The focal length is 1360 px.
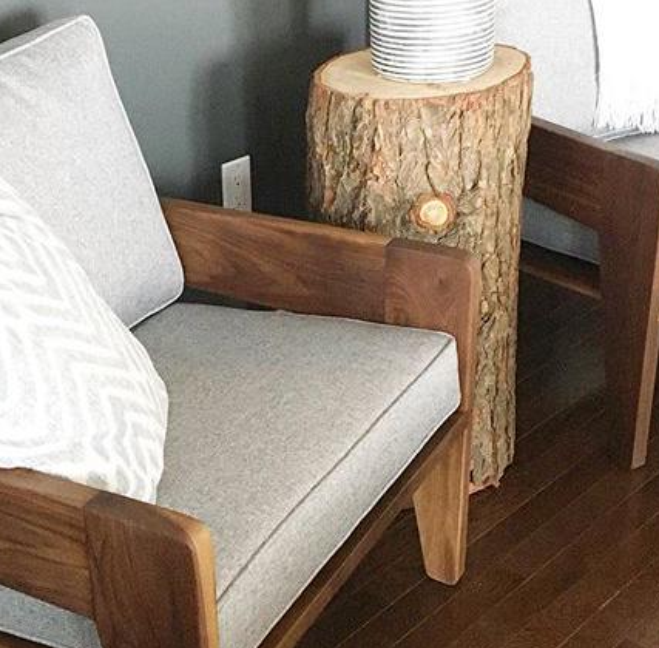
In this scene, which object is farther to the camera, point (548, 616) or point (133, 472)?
point (548, 616)

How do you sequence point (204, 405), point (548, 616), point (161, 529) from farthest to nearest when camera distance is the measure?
point (548, 616) → point (204, 405) → point (161, 529)

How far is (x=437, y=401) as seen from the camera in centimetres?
177

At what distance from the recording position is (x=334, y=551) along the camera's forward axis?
160 centimetres

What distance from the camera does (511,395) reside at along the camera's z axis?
2.20m

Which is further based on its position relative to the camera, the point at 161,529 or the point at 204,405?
the point at 204,405

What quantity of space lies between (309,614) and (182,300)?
894 mm

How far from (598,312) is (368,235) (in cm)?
111

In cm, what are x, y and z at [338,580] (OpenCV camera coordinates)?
(1, 30, 160)

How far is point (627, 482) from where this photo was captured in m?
2.25

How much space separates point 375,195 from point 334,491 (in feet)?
1.85

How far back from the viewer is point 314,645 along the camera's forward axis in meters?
1.90

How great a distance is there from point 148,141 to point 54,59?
508 mm

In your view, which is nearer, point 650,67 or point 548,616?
point 548,616

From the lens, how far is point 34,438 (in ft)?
4.43

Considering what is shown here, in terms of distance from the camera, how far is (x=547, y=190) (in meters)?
2.23

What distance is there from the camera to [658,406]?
2.45 m

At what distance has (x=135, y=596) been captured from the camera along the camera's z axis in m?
1.32

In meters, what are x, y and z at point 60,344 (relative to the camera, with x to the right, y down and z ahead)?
(-0.28, 0.02, 1.41)

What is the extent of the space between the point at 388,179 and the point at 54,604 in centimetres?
83

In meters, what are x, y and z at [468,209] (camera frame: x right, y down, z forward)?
(0.20, -0.17, 1.96)

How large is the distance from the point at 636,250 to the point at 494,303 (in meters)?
0.24

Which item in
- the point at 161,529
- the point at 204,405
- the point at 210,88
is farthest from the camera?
the point at 210,88
